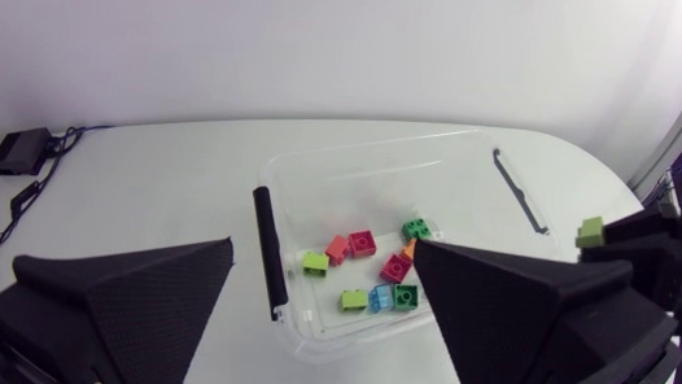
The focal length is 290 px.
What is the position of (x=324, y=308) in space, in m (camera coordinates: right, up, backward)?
(-0.020, -0.153, -0.366)

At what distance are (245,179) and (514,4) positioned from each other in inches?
22.99

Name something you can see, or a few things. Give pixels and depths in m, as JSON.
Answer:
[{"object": "container", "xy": [361, 165], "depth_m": 0.304}]

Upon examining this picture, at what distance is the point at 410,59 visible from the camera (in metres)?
0.489

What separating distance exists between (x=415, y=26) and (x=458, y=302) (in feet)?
1.584

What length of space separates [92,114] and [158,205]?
1.119ft

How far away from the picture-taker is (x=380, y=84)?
0.534 meters

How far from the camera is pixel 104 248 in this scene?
1.193 ft

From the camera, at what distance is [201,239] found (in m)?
0.402

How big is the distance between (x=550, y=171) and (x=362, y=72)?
19.15 inches

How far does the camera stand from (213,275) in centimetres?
9.0

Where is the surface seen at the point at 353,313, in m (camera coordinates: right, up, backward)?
(0.018, -0.160, -0.365)

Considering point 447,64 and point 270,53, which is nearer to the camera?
point 270,53

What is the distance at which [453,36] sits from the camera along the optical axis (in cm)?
45.2

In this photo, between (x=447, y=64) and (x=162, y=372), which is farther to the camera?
(x=447, y=64)

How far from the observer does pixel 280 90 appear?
1.714 ft

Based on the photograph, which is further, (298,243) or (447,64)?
(447,64)

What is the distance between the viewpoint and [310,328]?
0.348 m
